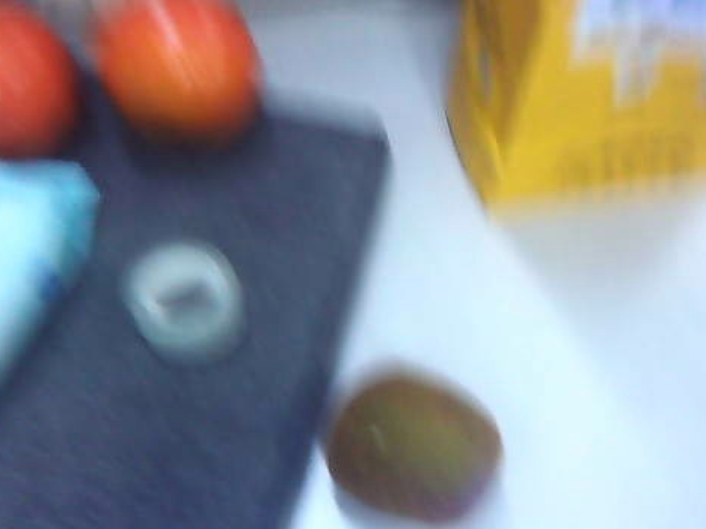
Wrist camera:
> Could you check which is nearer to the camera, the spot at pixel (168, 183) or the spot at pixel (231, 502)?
The spot at pixel (231, 502) is closer.
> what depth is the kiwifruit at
The depth is 25.2 cm.
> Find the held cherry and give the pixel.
I don't see any held cherry in this image.
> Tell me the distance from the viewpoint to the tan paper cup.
I can't find the tan paper cup in this picture.
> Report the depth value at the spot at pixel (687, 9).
27.3 cm.
